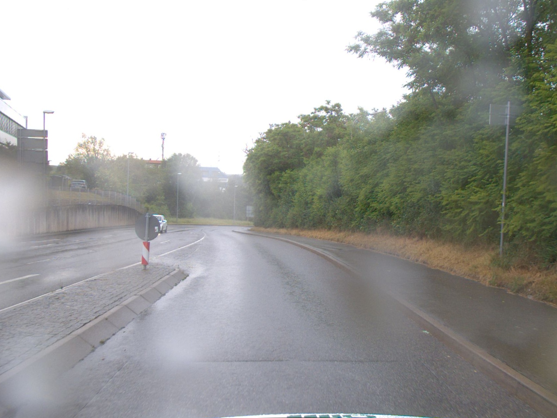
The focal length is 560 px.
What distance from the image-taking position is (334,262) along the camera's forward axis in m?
17.4

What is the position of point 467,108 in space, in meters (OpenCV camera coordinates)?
(5.97, -3.04, 17.57)

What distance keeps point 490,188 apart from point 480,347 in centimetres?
830

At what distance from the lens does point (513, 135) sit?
12522 millimetres

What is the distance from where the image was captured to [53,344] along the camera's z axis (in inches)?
233

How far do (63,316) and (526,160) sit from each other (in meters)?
9.75

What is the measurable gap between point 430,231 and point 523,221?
6274mm

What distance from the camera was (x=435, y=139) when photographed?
1839 centimetres

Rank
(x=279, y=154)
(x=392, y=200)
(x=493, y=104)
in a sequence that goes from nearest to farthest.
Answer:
(x=493, y=104), (x=392, y=200), (x=279, y=154)

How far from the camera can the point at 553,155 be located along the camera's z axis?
10367mm

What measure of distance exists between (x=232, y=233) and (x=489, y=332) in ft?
25.6

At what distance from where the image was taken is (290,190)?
51.9m

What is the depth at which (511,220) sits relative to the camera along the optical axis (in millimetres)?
10962

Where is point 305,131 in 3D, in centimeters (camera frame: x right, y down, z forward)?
(268, -744, 5663)

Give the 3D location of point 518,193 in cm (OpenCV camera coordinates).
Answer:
(496, -31, 1143)

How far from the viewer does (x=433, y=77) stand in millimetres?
19221

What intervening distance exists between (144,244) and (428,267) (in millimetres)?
7195

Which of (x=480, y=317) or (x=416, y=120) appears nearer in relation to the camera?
(x=480, y=317)

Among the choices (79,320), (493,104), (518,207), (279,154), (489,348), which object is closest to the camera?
(489,348)

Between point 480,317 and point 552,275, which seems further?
point 552,275

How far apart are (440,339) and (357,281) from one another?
18.9 feet

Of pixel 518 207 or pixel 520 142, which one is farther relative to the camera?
pixel 520 142

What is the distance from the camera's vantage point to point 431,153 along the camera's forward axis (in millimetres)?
17520
